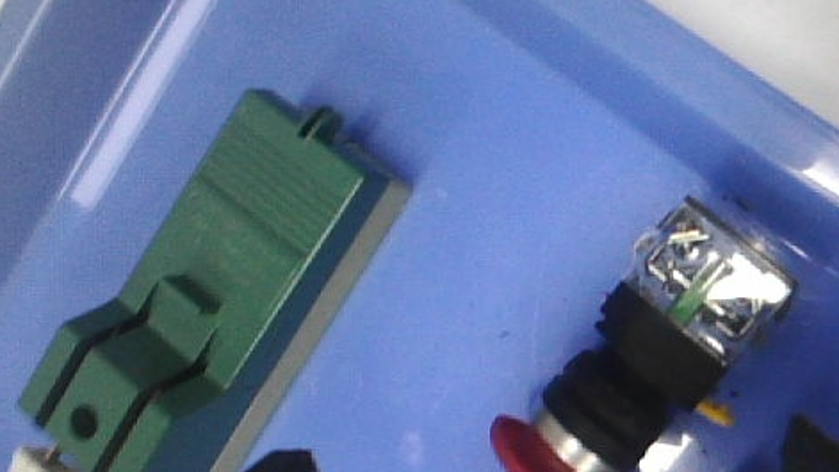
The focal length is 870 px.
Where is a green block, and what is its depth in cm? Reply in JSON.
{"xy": [159, 385], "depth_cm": 22.6}
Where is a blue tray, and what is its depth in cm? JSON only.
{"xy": [545, 113], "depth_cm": 24.1}
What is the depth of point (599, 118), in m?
0.237
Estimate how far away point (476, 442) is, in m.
0.248
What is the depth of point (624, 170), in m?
0.236
